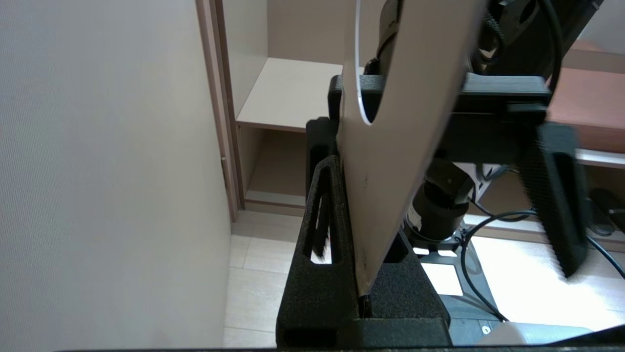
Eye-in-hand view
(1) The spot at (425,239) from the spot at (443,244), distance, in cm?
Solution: 2.9 centimeters
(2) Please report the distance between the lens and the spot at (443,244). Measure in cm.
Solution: 44.7 centimeters
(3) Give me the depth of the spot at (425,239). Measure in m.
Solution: 0.442 meters
